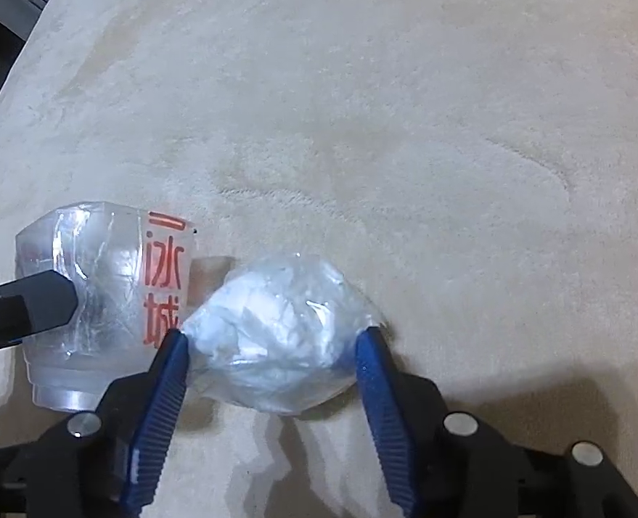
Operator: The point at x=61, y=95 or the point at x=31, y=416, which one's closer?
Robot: the point at x=31, y=416
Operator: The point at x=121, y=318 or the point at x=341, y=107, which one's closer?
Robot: the point at x=121, y=318
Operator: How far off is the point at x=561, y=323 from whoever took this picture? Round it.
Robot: 13 centimeters
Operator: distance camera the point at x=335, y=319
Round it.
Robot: 12 centimeters
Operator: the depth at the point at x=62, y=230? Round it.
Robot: 14 centimeters
